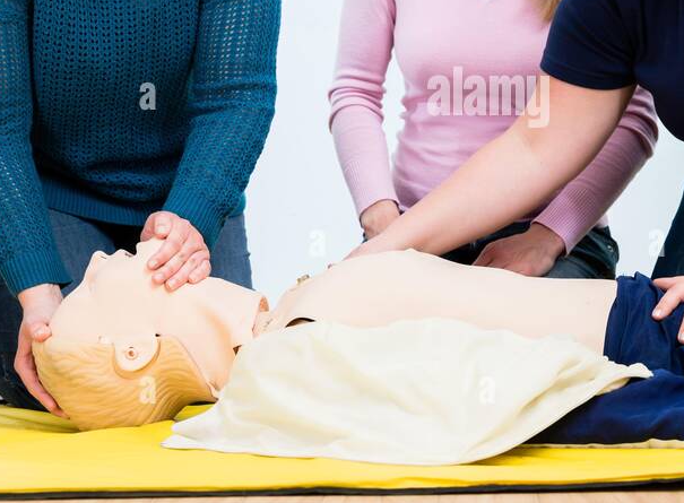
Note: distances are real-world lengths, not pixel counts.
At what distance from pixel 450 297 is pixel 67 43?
0.71 meters

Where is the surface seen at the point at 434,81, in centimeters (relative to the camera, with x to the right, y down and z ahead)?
(15, -28, 243)

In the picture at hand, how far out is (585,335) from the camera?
1700 millimetres

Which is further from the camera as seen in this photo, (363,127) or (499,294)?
(363,127)

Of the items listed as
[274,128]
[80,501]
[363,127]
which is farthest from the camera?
[274,128]

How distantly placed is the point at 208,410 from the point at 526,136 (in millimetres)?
671

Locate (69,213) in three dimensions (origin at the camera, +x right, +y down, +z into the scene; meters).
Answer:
(-0.40, -0.06, 2.23)

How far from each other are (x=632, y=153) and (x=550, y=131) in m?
0.28

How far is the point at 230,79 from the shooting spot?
2.12 m

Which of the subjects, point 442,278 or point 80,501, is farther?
point 442,278

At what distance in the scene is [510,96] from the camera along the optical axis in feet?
7.89

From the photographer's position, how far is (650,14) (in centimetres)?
201

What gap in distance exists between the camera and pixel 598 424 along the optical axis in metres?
1.59

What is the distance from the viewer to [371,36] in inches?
99.1

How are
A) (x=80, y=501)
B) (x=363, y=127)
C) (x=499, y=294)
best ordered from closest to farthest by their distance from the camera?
(x=80, y=501), (x=499, y=294), (x=363, y=127)

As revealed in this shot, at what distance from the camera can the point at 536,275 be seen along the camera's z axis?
7.40ft

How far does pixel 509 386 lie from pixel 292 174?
2.06 m

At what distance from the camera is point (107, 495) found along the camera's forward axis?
4.77 feet

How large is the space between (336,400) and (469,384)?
6.0 inches

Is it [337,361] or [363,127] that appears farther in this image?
[363,127]

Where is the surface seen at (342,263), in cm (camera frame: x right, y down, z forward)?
(0, 1, 180)

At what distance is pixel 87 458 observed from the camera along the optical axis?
1.63 meters

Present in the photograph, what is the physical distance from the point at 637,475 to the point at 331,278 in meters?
0.50
